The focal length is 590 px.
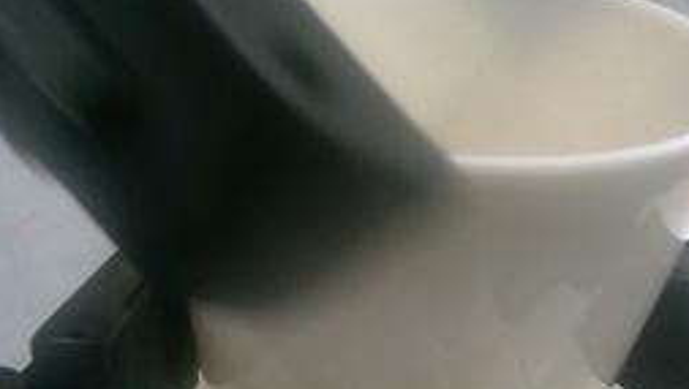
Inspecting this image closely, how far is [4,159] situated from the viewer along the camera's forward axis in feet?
0.954

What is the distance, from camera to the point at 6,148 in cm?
29.6

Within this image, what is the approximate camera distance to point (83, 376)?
5.9 centimetres

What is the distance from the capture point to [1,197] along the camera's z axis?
274 millimetres

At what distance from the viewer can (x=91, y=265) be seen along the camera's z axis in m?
0.254
